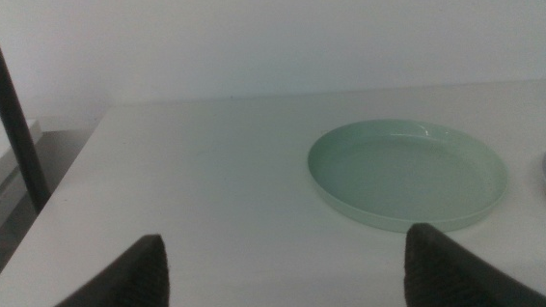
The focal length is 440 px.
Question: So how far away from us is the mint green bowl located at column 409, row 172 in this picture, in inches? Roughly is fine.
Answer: 17

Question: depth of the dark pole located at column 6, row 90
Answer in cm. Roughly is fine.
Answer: 37

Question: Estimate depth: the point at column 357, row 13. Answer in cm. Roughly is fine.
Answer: 58

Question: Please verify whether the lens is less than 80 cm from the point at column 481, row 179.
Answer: Yes

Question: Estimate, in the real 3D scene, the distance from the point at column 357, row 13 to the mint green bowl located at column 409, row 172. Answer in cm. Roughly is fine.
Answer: 25

